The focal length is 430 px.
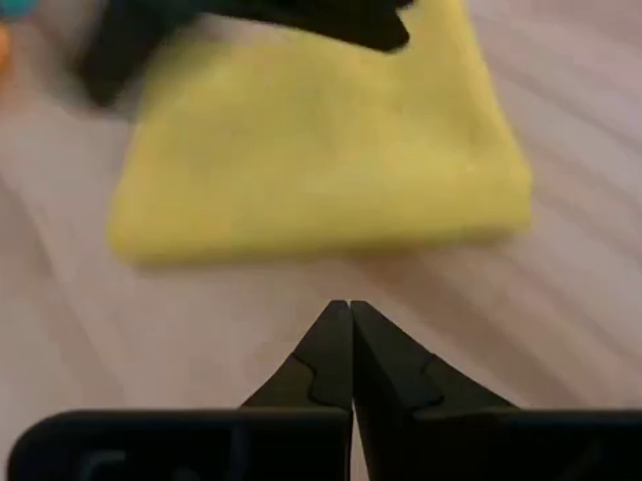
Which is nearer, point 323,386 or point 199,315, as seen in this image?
point 323,386

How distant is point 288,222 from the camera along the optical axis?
0.704 ft

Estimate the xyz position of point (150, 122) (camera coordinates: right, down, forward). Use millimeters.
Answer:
(-100, -70, 254)

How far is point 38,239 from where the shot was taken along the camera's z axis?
0.23 meters

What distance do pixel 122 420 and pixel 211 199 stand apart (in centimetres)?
19.6

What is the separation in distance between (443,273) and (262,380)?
0.09 meters

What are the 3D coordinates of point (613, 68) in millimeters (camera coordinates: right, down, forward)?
(161, -95, 239)

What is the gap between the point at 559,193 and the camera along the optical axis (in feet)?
0.68

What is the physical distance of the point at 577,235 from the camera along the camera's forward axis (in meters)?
0.20

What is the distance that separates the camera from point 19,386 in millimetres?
193

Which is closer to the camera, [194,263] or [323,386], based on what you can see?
[323,386]

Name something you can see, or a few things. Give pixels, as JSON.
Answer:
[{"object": "towel", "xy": [317, 147]}]

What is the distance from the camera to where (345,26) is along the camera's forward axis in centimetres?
16.5

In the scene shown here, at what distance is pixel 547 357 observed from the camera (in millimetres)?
174

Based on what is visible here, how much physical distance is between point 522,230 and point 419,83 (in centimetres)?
9.8

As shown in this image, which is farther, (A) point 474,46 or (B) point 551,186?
(A) point 474,46

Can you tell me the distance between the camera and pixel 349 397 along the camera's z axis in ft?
0.20

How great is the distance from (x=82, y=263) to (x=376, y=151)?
6.36 inches
